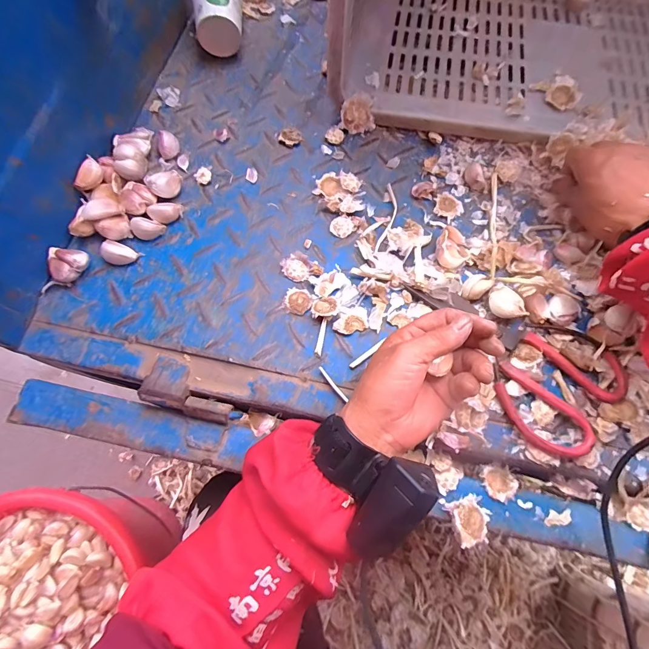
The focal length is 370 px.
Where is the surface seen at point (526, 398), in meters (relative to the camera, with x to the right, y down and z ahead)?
(0.176, 0.064, 0.320)

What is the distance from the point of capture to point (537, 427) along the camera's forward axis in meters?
0.312

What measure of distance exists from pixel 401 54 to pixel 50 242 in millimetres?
442

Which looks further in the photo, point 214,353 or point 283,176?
point 283,176

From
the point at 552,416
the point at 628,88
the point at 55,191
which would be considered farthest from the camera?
the point at 628,88

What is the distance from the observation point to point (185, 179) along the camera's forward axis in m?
0.397

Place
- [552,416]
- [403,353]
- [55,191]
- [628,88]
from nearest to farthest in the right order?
[403,353] → [552,416] → [55,191] → [628,88]

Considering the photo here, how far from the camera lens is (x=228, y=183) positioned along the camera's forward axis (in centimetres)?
40.2

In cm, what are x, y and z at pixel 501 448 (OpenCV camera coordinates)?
(14.9, 10.4, 30.9)

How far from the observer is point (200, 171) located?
0.401 m

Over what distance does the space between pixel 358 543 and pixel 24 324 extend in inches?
13.53

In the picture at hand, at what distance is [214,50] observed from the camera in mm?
451

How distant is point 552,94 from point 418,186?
18.4 centimetres

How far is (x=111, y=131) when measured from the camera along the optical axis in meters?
0.393

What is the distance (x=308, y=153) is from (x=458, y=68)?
0.210 metres

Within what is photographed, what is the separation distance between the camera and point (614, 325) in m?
0.332

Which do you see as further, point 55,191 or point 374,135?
point 374,135

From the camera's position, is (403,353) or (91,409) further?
(91,409)

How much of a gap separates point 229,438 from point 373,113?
1.234 ft

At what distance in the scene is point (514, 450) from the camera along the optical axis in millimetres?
308

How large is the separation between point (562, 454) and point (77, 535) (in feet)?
1.973

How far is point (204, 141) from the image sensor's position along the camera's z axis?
421mm

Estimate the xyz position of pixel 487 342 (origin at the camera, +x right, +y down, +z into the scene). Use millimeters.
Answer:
(123, 13, 275)
